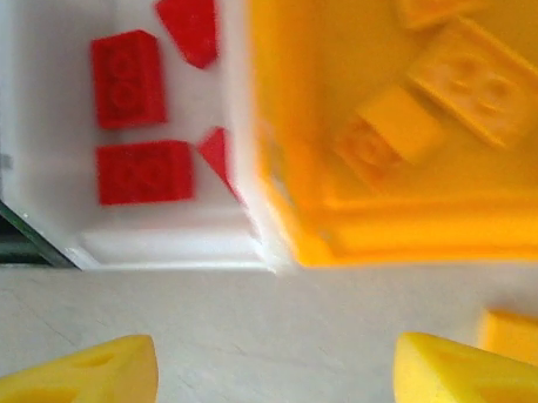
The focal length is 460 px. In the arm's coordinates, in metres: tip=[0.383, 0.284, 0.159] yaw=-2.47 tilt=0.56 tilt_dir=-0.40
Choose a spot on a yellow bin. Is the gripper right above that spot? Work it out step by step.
Yellow bin: at (307, 18)
Where the gripper would land: (347, 271)
Offset right in the image ≈ -0.018 m
Offset up in the image ≈ 0.116 m
Image right, in the arm's axes = (cos(yaw), sin(yaw)) = (cos(-2.47), sin(-2.47)) = (-0.783, -0.622)
Image up, in the arm's axes = (-sin(yaw), cos(yaw)) = (0.622, -0.783)
Move = offset right · image right + offset up · image up = -0.018 · (-0.783, -0.622) + 0.116 · (0.622, -0.783) = (0.086, -0.080) m
Goal = tip + move = (0.383, 0.284) + (0.086, -0.080) = (0.469, 0.204) m
Length of the move = √(0.086² + (-0.080)²) = 0.117 m
Lined up (within 0.02 m)? 0.117 ≥ 0.02, so no
